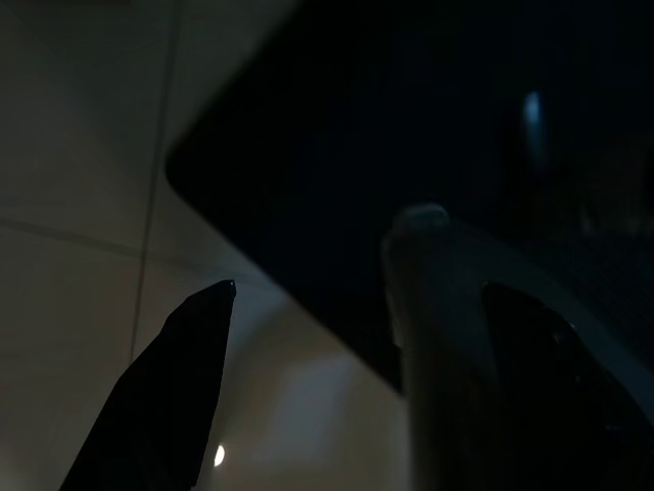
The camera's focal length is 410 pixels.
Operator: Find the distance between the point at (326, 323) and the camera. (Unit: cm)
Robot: I'd estimate 65.0 cm.
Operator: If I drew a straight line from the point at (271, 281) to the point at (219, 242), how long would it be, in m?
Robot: That's roughly 0.100 m.
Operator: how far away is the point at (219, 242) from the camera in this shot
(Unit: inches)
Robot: Maybe 24.7 in.
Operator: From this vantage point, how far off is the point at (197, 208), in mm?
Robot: Estimated at 614 mm.
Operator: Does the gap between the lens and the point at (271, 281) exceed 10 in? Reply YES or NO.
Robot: YES
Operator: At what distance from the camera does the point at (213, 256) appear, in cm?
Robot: I'd say 63.5 cm.
